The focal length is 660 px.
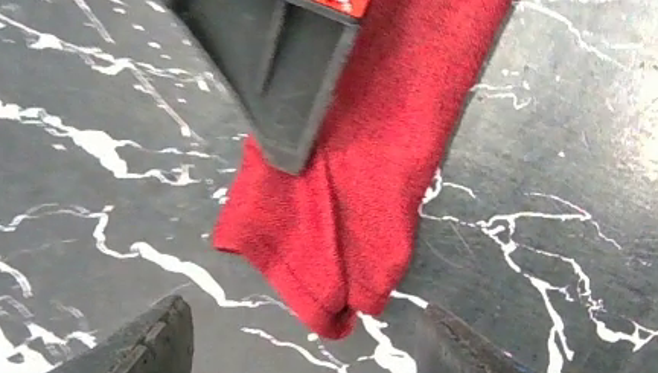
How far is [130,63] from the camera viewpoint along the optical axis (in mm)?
290

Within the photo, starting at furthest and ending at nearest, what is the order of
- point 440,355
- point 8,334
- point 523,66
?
point 8,334 → point 523,66 → point 440,355

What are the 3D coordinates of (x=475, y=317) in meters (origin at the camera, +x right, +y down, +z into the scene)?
(0.060, 0.054, 0.270)

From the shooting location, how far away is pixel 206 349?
0.985 ft

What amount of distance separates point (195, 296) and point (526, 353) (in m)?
0.146

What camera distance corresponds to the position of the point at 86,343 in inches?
12.41

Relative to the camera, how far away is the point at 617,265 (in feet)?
0.837

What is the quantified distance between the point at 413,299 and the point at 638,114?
0.365 feet

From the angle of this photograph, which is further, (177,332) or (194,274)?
(194,274)

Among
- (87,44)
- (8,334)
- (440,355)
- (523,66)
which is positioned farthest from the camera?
(8,334)

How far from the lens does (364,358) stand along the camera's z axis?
284mm

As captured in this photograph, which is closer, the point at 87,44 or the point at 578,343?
the point at 578,343

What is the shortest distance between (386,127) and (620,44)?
0.294 feet

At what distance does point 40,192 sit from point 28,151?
2.0 centimetres

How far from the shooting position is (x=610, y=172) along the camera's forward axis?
252mm

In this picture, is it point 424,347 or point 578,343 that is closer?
point 424,347

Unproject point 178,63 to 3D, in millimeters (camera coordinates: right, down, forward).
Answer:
(-65, -52, 285)

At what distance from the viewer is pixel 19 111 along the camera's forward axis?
0.306 m

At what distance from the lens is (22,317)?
12.66 inches

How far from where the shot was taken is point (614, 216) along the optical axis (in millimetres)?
253

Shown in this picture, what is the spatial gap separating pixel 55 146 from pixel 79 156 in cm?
1.3

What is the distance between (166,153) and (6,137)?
8.3 cm

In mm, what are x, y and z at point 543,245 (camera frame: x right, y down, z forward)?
(84, 24, 261)
